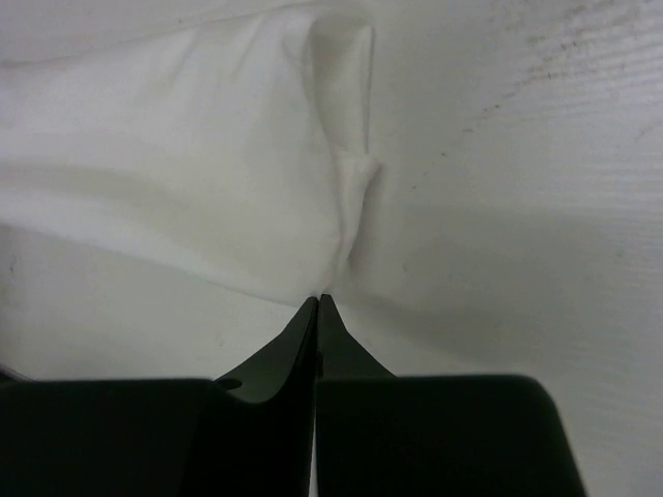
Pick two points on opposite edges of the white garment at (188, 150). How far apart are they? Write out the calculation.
Real size ≈ 12.9 cm
Edges: (188, 29), (188, 270)
Apparent size = 270 − 29 = 241 px
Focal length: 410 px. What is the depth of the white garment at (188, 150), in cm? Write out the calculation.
Depth = focal length × real size ÷ apparent size = 410 × 12.9 ÷ 241 = 21.9 cm
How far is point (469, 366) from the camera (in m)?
0.16
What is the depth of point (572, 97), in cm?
13.0
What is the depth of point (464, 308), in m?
0.16
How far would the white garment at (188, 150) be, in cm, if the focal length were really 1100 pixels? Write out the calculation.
Depth = focal length × real size ÷ apparent size = 1100 × 12.9 ÷ 241 = 58.9 cm
